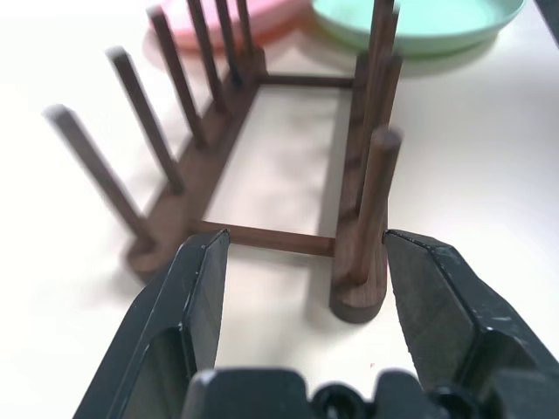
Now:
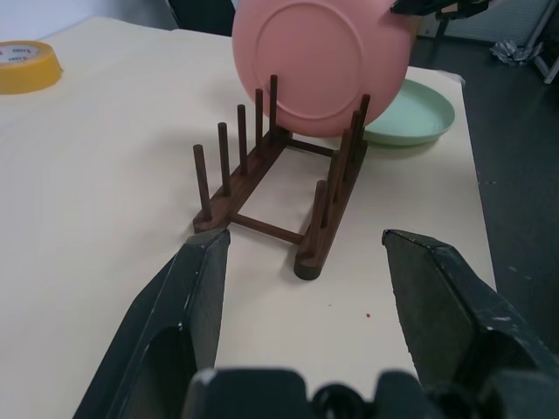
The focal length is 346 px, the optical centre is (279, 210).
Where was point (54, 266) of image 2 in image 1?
out of view
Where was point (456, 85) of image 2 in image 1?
out of view
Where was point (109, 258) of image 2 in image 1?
out of view
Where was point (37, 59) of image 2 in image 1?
out of view
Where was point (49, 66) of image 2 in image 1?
out of view
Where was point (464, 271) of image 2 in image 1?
on the gripper
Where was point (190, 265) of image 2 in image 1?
on the gripper
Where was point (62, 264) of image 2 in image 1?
out of view
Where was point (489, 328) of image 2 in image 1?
on the gripper
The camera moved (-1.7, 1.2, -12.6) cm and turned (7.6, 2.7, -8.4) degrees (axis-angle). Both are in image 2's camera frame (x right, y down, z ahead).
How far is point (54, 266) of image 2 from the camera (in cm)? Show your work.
Match in image 1: out of view, so can't triangulate
Depth by eye ≈ 26.3 cm
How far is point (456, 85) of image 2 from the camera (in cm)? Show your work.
Match in image 1: out of view, so can't triangulate
Depth by eye ≈ 55.7 cm
